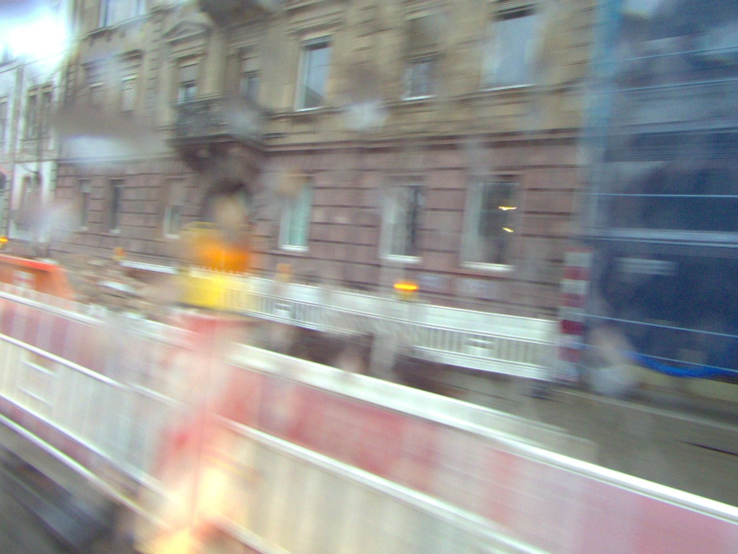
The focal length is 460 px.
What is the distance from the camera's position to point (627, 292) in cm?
639

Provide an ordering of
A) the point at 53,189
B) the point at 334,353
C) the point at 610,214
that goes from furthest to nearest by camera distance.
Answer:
the point at 53,189 → the point at 610,214 → the point at 334,353

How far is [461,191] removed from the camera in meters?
9.60

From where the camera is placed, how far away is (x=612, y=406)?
6249mm

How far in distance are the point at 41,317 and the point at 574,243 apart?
7843mm

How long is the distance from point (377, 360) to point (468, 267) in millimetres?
3894

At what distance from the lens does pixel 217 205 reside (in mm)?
14733

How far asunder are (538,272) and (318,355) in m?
4.56

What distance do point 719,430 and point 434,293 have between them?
18.0 feet

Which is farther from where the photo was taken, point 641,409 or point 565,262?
point 565,262

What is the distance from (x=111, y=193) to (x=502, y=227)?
567 inches

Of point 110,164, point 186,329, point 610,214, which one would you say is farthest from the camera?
point 110,164

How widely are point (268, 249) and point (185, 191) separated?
13.8ft

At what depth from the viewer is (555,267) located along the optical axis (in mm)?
8381

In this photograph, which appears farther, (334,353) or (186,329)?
(334,353)

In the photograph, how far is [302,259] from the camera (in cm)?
1193

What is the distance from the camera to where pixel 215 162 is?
1326cm

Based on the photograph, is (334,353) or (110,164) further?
(110,164)

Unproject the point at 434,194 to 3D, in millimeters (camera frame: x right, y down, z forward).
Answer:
(1452, -1724, 9910)

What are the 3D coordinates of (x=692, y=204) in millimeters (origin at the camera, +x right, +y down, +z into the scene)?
(5534, -1198, 7489)

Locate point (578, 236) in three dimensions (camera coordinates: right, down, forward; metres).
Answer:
(3.88, -0.72, 8.21)

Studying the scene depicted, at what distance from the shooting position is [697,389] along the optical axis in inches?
289

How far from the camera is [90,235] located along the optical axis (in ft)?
59.7
